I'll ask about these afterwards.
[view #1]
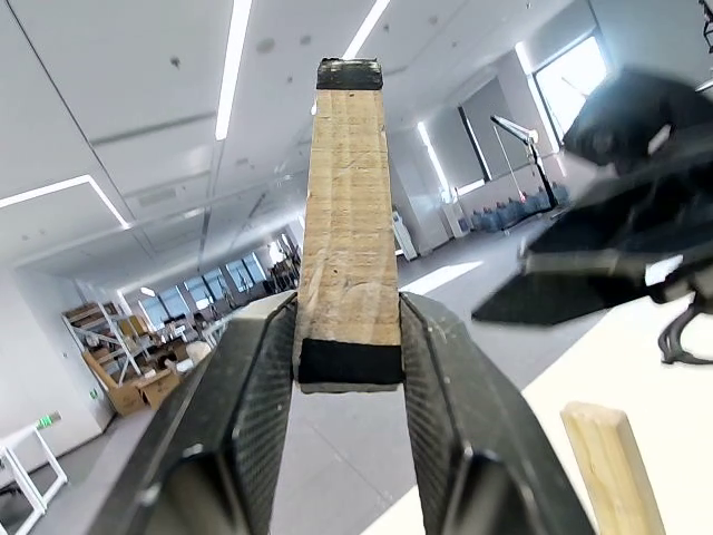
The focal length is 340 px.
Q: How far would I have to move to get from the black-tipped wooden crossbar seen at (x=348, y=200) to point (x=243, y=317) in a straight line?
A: 5.8 centimetres
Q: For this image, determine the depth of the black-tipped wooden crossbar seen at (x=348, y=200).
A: 11.5 centimetres
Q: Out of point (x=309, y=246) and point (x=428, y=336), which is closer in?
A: Point (x=428, y=336)
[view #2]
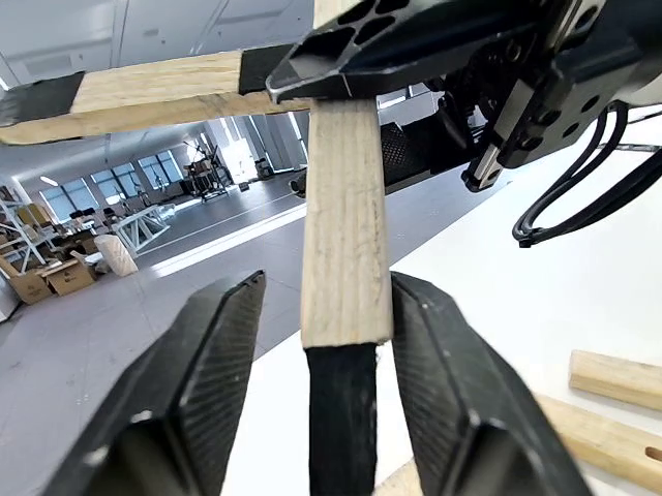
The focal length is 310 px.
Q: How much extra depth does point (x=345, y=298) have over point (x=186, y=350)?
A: 2.1 centimetres
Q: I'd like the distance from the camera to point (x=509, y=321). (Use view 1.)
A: 13.9 centimetres
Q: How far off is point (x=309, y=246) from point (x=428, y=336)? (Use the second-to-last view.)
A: 5.3 centimetres
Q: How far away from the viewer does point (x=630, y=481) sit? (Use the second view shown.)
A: 22.6 centimetres
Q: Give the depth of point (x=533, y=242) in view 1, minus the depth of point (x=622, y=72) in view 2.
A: 5.5 centimetres
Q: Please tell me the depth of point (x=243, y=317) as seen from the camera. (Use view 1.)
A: 7.6 centimetres
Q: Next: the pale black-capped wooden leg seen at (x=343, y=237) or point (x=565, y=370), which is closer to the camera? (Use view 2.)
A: The pale black-capped wooden leg seen at (x=343, y=237)
